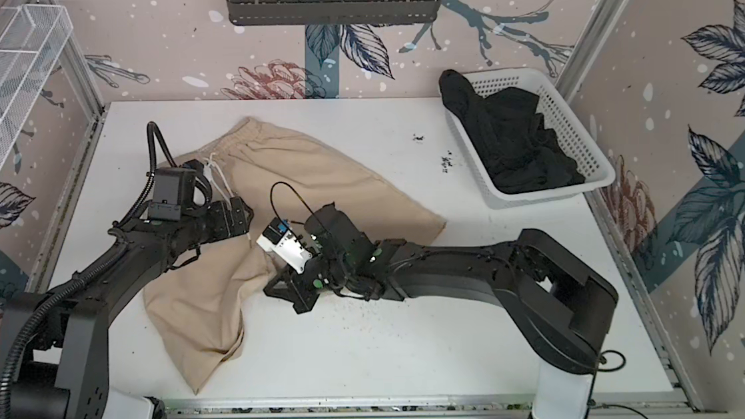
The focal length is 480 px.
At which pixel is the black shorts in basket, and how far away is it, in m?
(507, 128), 1.100 m
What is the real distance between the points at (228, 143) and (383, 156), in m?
0.36
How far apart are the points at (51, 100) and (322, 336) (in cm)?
77.7
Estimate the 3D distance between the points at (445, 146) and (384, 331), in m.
0.47
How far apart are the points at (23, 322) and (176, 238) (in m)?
0.25
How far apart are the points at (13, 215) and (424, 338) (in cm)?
81.0
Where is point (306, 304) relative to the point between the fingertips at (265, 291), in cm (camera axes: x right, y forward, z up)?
7.0, -8.6, 0.5
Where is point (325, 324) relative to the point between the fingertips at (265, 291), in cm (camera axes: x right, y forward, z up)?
10.6, 3.1, -6.8
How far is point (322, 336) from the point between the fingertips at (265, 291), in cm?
13.2
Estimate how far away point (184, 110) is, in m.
1.23
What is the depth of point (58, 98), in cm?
111.9
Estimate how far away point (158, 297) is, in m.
0.88
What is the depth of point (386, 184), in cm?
107.1
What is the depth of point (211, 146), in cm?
112.9
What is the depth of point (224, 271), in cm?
92.0
